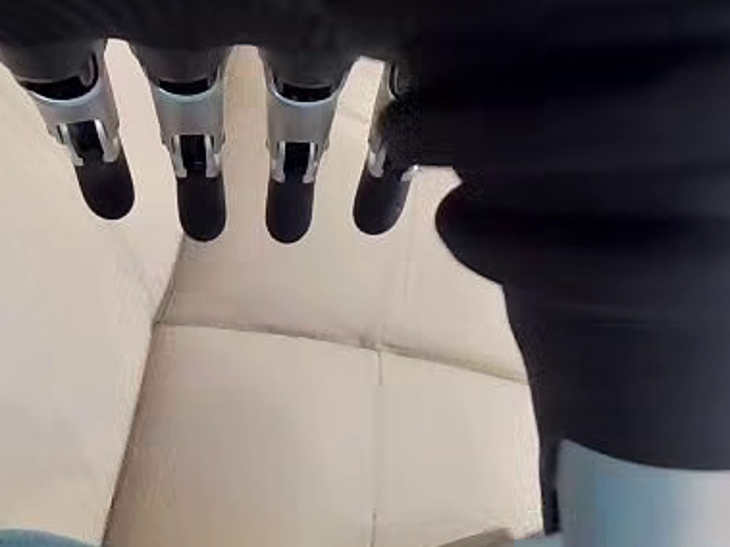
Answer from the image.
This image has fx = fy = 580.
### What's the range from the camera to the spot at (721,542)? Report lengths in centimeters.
Maybe 6.8 centimeters.

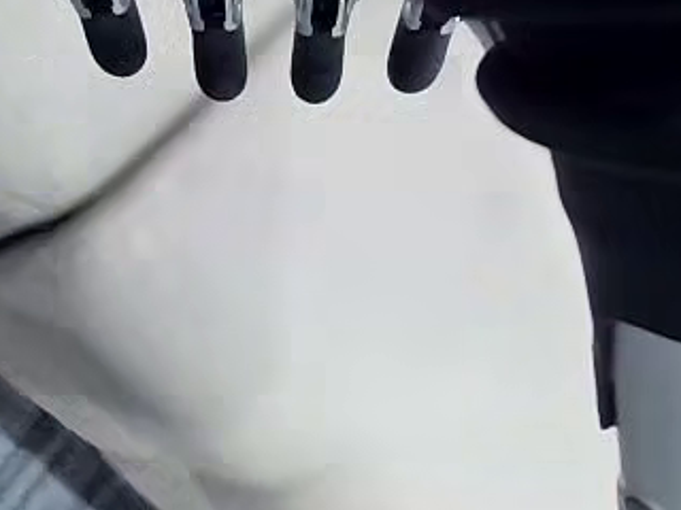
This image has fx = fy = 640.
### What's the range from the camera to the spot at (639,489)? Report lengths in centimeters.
Maybe 10.2 centimeters.

